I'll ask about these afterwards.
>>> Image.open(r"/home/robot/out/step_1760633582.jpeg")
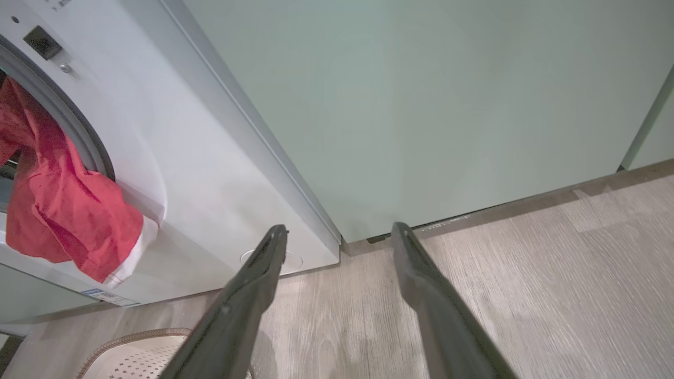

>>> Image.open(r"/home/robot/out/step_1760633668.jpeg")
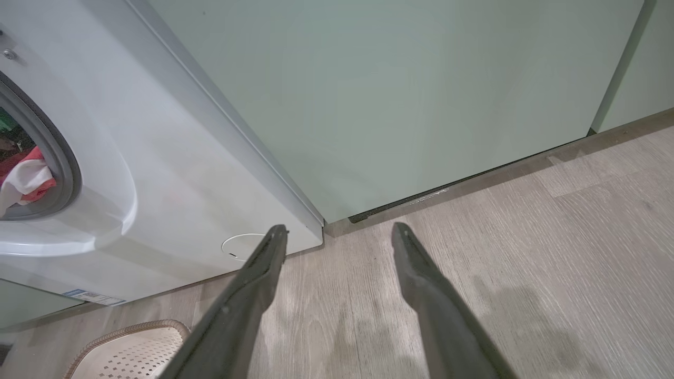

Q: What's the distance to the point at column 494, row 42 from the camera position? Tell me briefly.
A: It's roughly 243 mm from the lens.
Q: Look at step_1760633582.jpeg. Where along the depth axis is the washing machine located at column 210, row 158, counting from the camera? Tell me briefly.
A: Roughly 285 mm.
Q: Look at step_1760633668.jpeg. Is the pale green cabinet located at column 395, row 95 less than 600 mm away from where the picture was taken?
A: yes
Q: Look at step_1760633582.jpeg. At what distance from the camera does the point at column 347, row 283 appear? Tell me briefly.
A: I'd estimate 493 mm.
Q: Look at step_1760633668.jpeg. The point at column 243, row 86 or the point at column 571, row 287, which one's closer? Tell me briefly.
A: The point at column 243, row 86 is the nearer one.
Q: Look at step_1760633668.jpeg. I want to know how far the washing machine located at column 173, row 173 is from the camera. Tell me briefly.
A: It's about 305 mm away.
